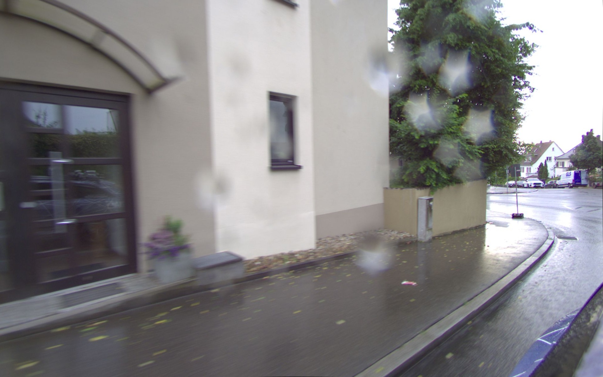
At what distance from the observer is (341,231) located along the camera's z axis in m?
7.37

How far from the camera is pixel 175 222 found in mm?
4008

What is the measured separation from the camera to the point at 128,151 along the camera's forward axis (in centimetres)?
391

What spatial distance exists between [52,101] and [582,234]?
43.8ft

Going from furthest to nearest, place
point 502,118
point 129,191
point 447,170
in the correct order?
point 502,118 > point 447,170 > point 129,191

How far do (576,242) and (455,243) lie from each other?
295cm

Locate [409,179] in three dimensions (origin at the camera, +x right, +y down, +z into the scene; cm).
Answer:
(367, -17, 1018)

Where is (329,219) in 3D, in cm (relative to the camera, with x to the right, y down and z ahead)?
(72, 75, 708)

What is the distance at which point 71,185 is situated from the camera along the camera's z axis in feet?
11.6

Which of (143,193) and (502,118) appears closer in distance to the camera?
(143,193)

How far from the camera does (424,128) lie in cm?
799

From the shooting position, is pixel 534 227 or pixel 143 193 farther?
pixel 534 227

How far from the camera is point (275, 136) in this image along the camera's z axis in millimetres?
6143

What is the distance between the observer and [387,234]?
790cm

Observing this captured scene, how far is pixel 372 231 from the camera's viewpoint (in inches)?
314

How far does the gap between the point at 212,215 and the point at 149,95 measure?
1.75m

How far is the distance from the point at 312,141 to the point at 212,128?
2077 millimetres

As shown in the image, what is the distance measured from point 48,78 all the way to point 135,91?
2.74 ft

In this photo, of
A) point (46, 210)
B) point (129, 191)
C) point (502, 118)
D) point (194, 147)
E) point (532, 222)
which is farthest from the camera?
point (532, 222)

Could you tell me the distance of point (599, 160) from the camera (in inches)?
1635

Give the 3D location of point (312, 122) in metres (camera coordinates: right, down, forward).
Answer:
(0.28, -1.15, 5.93)

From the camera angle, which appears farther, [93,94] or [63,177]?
[93,94]

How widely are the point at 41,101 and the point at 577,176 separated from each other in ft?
198
